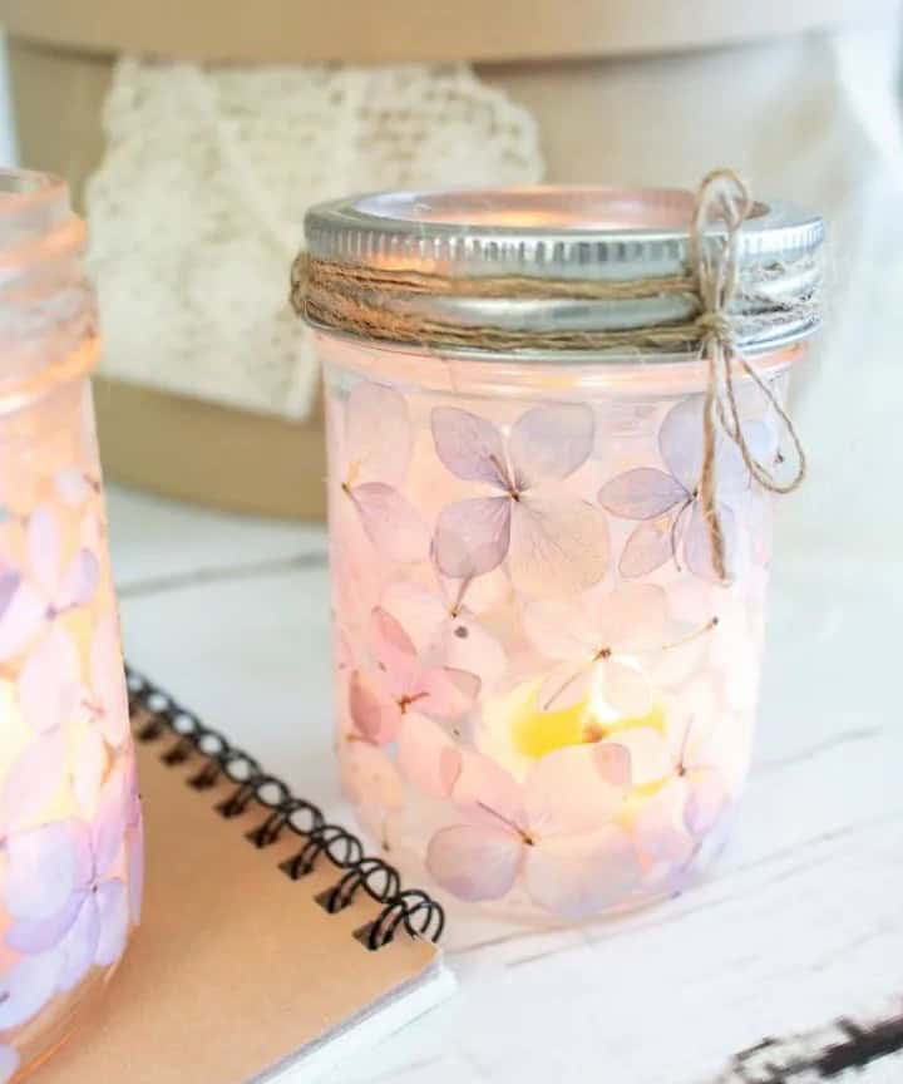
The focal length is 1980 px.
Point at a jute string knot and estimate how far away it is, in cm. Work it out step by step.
Position in the image: (724, 350)
Opposite edges: (716, 170), (724, 576)
Apparent span = √((724 − 716)² + (576 − 170)²) = 406 px
Real span ≈ 5.7 cm
Depth = focal length × real span ÷ apparent span = 1980 × 5.7 ÷ 406 = 27.8 cm
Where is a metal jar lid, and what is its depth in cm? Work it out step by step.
Position in the image: (568, 257)
Opposite edges: (305, 235), (817, 276)
Apparent span = √((817 − 305)² + (276 − 235)²) = 514 px
Real span ≈ 7.3 cm
Depth = focal length × real span ÷ apparent span = 1980 × 7.3 ÷ 514 = 28.1 cm
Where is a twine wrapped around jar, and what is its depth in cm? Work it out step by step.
Position in the image: (697, 330)
Opposite edges: (291, 285), (814, 323)
Apparent span = √((814 − 291)² + (323 − 285)²) = 524 px
Real span ≈ 7.4 cm
Depth = focal length × real span ÷ apparent span = 1980 × 7.4 ÷ 524 = 28.0 cm
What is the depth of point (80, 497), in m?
0.277
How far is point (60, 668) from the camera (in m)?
0.273
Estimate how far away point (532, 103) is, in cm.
39.6
